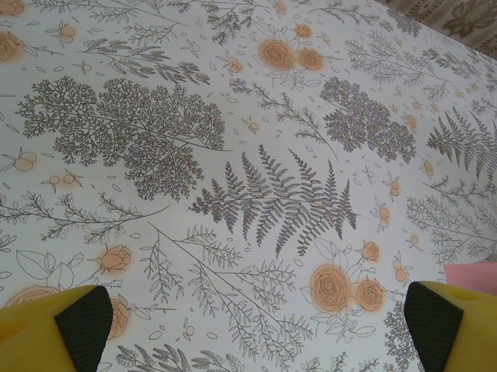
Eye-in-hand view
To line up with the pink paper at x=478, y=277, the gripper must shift right.
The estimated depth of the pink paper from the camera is 12.6 inches.
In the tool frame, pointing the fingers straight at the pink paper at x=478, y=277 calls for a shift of 9.5 inches right and 6.1 inches down.
